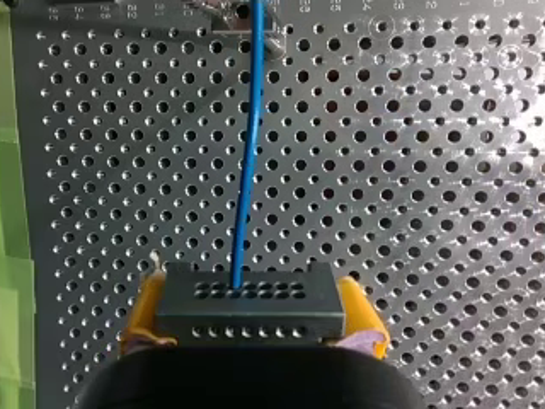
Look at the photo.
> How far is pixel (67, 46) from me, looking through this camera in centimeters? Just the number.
36.7
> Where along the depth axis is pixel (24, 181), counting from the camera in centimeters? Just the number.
39.0
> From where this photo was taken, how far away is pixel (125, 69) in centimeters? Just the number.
36.6
